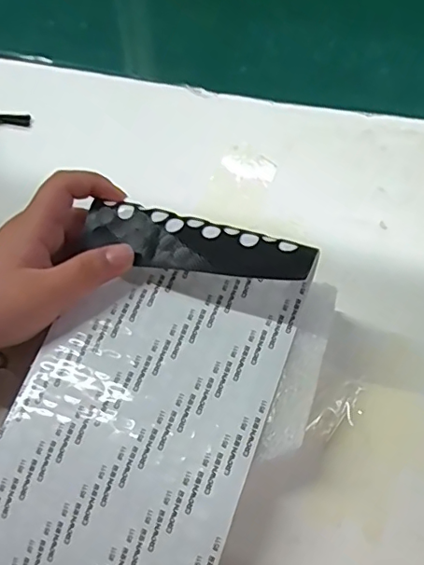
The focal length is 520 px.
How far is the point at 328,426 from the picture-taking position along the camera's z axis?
0.993 ft

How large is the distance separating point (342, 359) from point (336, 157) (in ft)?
0.525

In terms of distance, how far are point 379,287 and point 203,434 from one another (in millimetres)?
163

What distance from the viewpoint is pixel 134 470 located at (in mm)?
259

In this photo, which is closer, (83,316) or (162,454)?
(162,454)

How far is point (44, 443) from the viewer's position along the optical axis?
0.882ft

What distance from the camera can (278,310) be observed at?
0.302 meters

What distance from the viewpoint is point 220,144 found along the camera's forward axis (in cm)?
41.0

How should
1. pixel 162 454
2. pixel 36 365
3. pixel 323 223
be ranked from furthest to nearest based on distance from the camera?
pixel 323 223 > pixel 36 365 > pixel 162 454

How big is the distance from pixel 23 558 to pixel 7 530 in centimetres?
1.7

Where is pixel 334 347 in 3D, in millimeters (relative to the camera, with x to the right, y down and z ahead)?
(77, 41, 325)

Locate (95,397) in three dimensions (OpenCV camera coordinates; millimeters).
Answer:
(-63, 63, 279)

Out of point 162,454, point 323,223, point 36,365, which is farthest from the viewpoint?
point 323,223

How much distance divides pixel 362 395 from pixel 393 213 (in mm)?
139

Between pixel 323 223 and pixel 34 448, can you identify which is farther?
pixel 323 223

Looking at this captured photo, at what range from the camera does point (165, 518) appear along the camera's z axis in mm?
250

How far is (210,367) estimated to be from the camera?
28.5 cm

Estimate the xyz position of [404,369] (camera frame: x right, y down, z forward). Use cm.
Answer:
(12.1, 5.5, 32.5)

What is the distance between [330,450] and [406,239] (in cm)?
16.0

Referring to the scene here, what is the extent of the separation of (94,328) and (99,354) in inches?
0.64

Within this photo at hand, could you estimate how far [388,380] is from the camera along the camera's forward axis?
32.1 centimetres

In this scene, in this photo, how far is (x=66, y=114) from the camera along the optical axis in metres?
0.417
